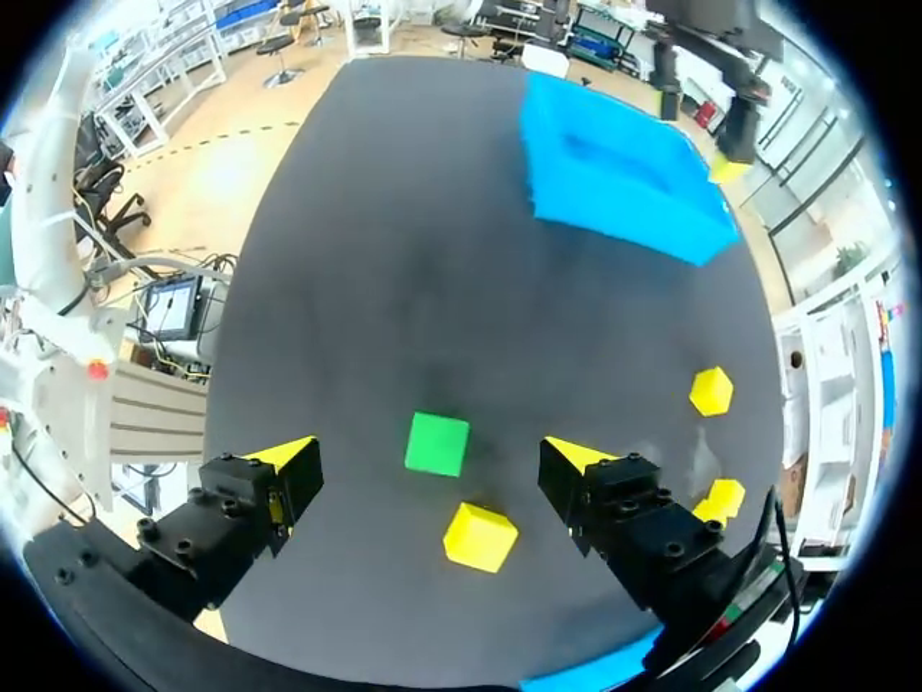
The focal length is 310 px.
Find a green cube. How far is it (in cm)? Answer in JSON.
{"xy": [437, 444], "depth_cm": 15.0}
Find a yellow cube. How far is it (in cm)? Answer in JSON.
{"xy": [479, 535], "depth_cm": 13.6}
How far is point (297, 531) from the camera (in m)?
0.15
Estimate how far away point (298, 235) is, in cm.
21.4
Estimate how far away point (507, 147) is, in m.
0.25
